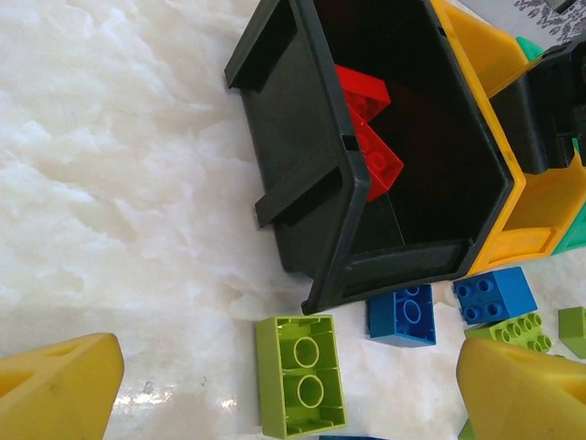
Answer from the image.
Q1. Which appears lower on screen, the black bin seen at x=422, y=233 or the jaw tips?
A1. In the photo, the jaw tips appear lower than the black bin seen at x=422, y=233.

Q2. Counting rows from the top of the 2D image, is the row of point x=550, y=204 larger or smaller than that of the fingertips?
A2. The row number is smaller for point x=550, y=204.

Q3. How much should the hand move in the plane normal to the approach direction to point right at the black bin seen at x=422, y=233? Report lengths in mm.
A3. Go 85 millimeters right and 36 millimeters down.

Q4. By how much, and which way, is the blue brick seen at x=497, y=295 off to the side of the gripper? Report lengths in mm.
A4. Just about 137 millimeters right.

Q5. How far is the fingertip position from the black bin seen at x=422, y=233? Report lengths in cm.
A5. 16.5 centimeters in a straight line.

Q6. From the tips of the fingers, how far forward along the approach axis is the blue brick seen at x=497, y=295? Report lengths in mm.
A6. 123 millimeters ahead.

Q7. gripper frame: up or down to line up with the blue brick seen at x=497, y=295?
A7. It's down.

